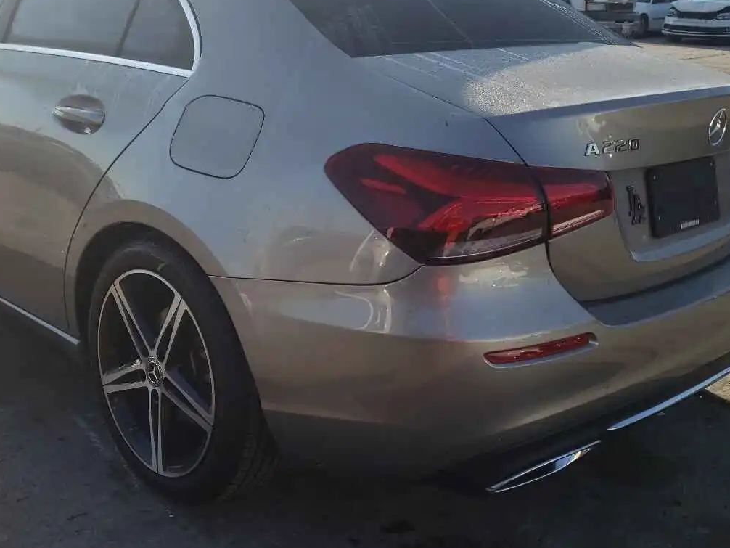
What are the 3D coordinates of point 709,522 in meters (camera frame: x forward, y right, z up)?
(2.71, 0.98, -0.71)

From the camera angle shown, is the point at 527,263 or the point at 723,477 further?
the point at 723,477

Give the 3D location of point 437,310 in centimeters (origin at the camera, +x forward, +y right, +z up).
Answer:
(193, 15, -8)

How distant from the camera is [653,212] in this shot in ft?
7.39

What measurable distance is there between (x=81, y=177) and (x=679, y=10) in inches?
894

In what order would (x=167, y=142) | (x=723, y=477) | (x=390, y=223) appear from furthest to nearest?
(x=723, y=477) > (x=167, y=142) > (x=390, y=223)

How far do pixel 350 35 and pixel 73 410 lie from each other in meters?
1.72

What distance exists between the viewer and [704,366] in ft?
8.00

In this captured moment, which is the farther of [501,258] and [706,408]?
[706,408]

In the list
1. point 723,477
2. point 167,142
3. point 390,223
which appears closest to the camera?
point 390,223

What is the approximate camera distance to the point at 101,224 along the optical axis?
254cm

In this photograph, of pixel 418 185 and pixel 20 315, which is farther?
pixel 20 315

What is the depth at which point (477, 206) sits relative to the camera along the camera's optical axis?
1927 millimetres

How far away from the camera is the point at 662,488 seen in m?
2.87

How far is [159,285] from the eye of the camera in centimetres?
248

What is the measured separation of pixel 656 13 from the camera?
24.9m

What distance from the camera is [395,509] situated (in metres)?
2.70

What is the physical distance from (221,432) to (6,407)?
4.03 ft

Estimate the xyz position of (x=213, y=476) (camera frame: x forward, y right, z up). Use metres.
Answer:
(2.43, -0.41, -0.54)

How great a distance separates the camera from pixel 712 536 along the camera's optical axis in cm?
264

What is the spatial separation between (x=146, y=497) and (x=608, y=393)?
4.50 feet

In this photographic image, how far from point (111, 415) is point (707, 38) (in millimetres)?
22339

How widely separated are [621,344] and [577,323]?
0.15 metres
